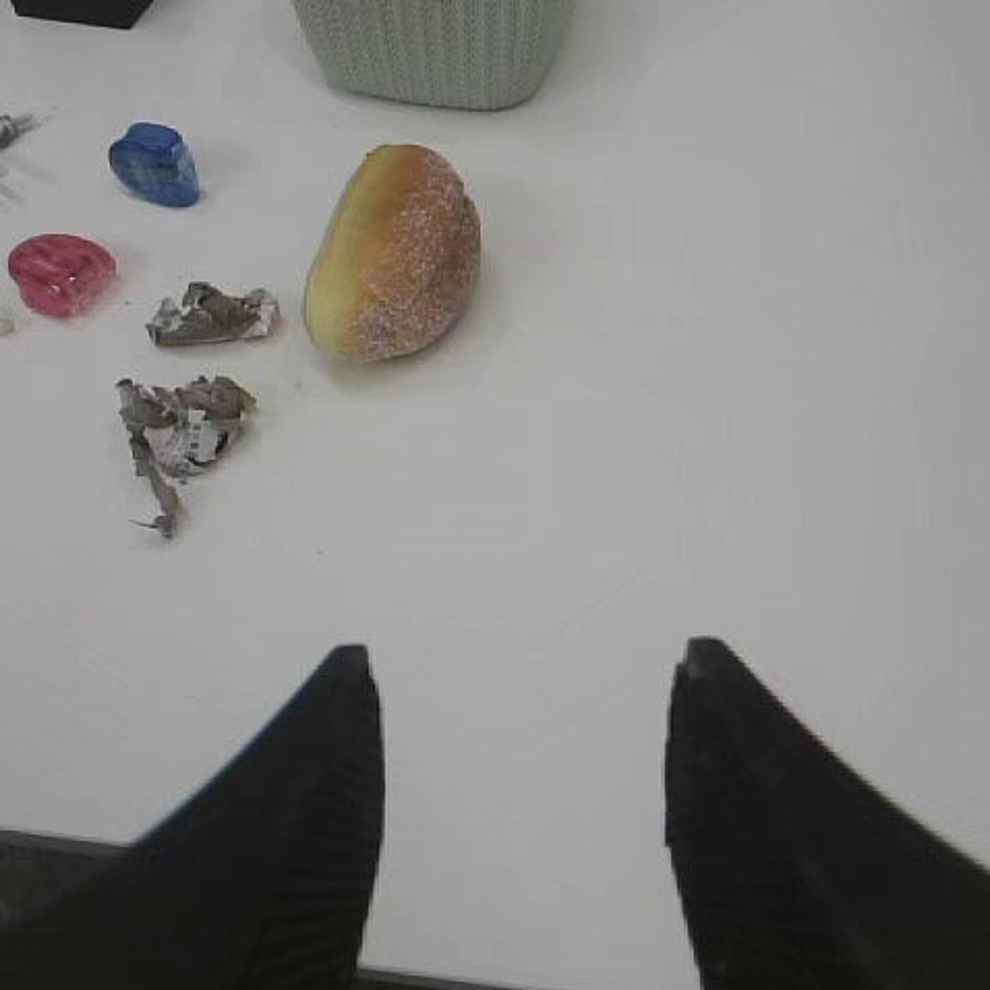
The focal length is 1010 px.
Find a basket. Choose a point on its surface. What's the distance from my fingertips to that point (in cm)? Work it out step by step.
Where the fingertips would meet: at (521, 672), depth: about 12.1 cm
Basket: at (433, 48), depth: about 51.1 cm
Forward = object depth - fingertip depth = 51.1 - 12.1 = 39.0 cm
Right of the fingertips: about -4.7 cm
Down from the fingertips: about -23.1 cm
Distance = sqrt(forward^2 + right^2 + down^2) = sqrt(39.0^2 + (-4.7)^2 + (-23.1)^2) = 45.6 cm
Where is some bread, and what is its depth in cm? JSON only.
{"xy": [396, 251], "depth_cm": 40.3}
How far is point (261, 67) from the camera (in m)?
0.574
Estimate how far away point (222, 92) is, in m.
0.558
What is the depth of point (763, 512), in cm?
40.0
